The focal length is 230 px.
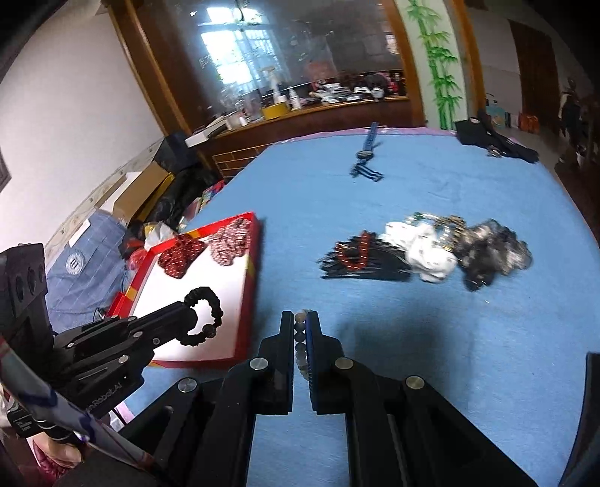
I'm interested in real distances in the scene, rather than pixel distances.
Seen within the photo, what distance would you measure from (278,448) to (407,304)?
19.6cm

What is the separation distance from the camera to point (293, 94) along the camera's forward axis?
29.76 inches

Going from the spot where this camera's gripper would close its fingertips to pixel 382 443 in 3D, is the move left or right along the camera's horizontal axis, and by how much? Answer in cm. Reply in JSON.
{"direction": "right", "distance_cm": 2.2}

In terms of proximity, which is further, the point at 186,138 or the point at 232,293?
the point at 186,138

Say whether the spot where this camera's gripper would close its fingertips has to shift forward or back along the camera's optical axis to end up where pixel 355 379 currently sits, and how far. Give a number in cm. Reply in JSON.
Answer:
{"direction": "back", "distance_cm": 5.9}

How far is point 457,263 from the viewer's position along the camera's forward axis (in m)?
0.230

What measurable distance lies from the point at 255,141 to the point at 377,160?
2.337 ft

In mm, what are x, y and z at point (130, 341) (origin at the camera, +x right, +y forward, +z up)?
(-105, 112, -52)

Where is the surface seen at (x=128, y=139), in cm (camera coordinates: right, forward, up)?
(-120.1, 115.6, 85.8)

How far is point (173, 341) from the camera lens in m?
0.277

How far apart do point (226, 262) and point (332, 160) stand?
1.182 ft

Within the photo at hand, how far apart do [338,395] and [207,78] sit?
5.227ft

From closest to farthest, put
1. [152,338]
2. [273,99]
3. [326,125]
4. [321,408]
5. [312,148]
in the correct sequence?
[321,408] < [152,338] < [312,148] < [326,125] < [273,99]

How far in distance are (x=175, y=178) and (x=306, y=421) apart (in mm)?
1307

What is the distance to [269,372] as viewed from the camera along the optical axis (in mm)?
76

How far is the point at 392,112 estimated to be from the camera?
2.143 feet

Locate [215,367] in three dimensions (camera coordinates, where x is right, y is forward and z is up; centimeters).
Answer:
(-9.2, 22.9, -12.4)

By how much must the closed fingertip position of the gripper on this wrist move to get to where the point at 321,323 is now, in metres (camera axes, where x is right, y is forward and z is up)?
(0.027, 0.113, -0.034)

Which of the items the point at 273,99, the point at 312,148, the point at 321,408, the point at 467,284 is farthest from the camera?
the point at 273,99

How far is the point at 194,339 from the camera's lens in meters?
0.169

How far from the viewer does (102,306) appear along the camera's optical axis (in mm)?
920

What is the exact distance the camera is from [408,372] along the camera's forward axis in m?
0.173

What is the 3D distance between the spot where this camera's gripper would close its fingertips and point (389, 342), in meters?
0.124

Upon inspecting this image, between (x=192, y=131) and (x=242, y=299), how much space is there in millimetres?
1344

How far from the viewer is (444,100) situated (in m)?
0.612

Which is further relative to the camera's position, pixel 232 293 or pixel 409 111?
pixel 409 111

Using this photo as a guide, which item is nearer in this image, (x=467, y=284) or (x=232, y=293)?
(x=467, y=284)
